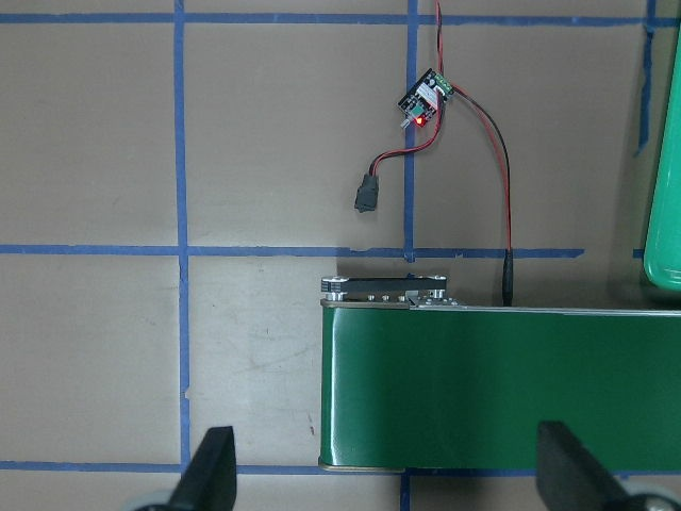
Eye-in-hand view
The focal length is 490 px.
What distance separates the spot at pixel (192, 293) from the camera, in cm?
=> 52.7 centimetres
Could you estimate how far the spot at pixel (666, 376) is from the camera, in cm?
=> 45.6 centimetres
What is the distance between the spot at pixel (342, 413) and the spot at pixel (495, 418), measured point to point, in cm?
=> 14.3 centimetres
